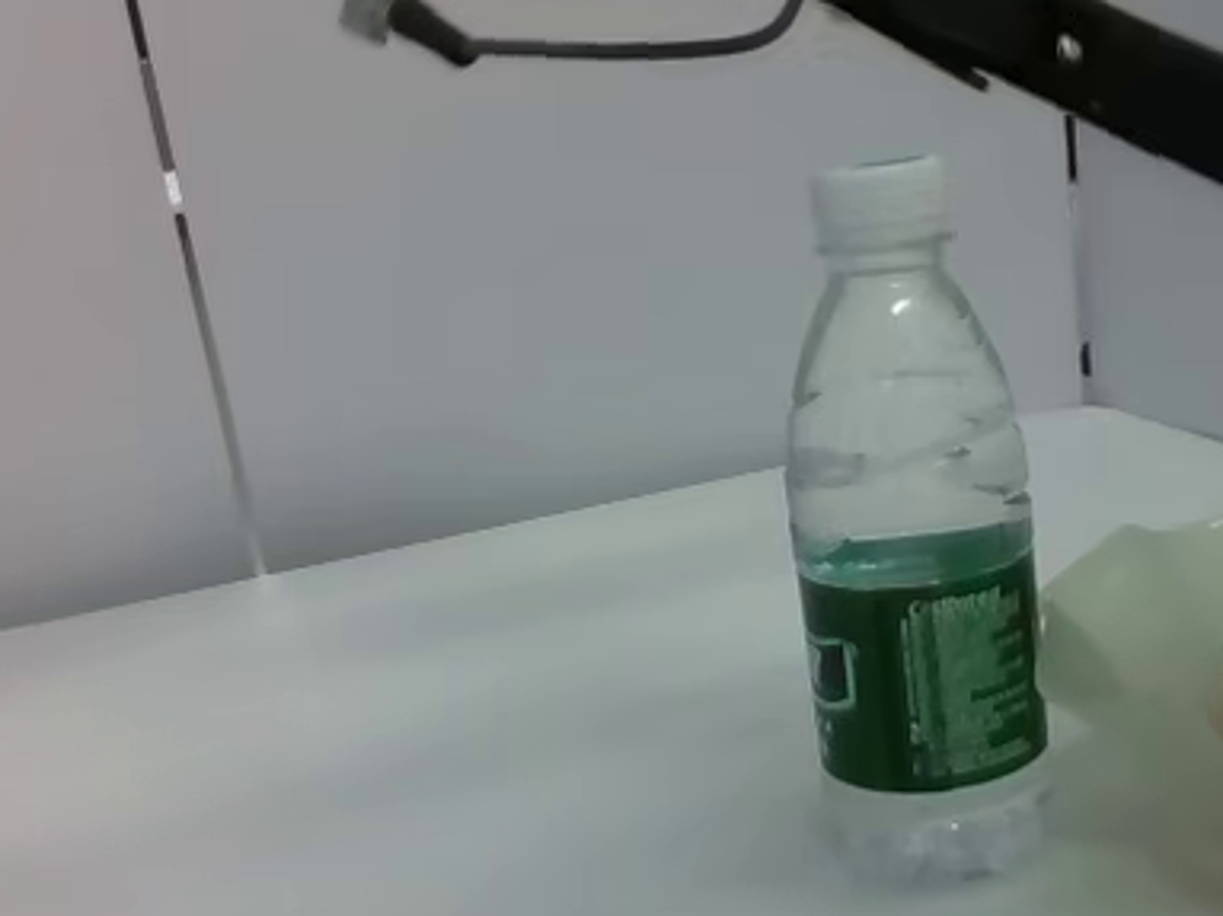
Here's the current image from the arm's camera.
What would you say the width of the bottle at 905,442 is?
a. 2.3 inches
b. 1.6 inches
a

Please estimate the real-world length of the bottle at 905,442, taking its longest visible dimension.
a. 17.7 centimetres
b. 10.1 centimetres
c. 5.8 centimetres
a

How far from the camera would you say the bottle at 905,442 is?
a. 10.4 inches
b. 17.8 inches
b

